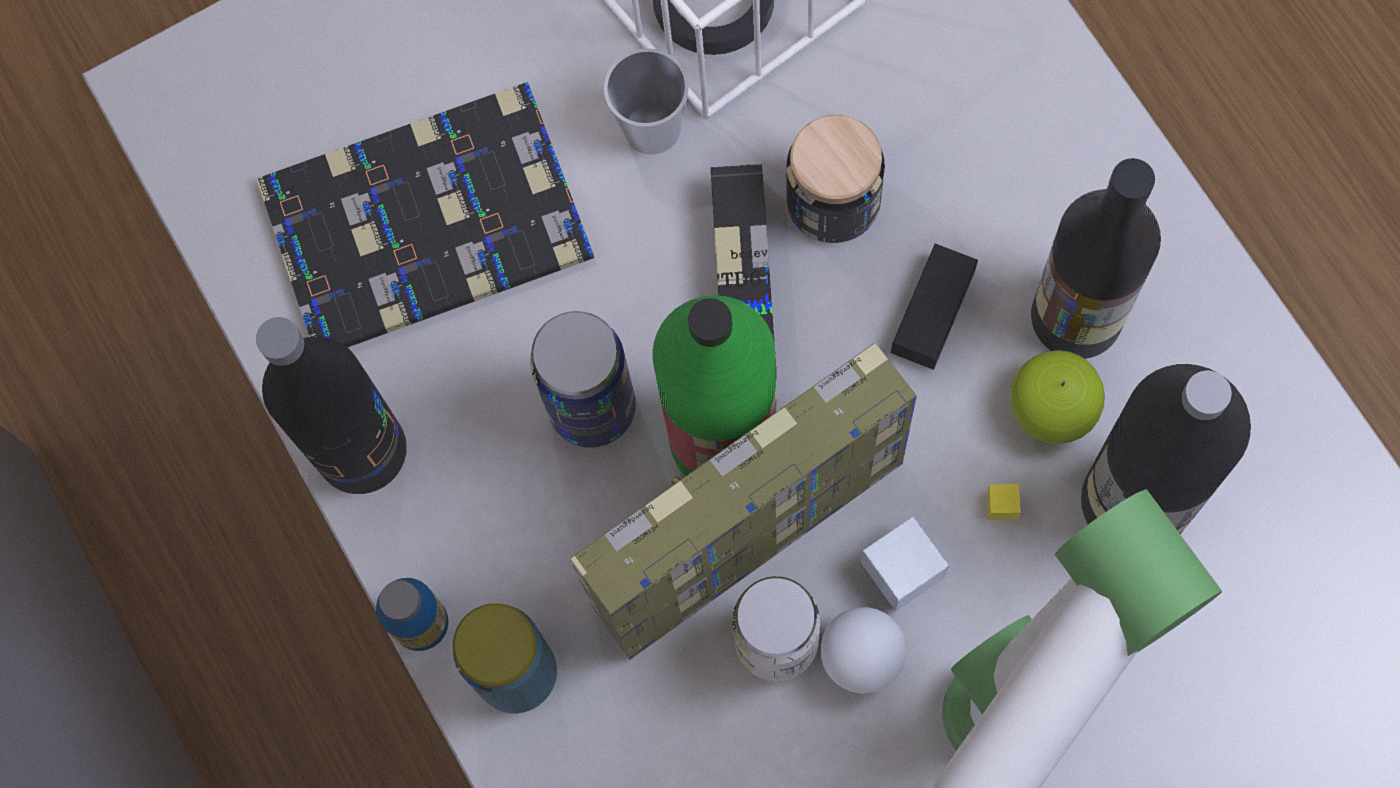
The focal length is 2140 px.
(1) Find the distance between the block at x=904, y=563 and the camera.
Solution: 1.67m.
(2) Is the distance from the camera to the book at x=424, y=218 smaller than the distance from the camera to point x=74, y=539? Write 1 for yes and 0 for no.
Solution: 1
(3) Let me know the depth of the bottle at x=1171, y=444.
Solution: 1.47m.
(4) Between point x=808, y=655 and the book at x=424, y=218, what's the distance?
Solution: 0.50m.
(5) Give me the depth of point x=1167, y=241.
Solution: 1.79m.
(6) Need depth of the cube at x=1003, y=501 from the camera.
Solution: 1.71m.
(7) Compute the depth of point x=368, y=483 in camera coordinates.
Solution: 1.73m.
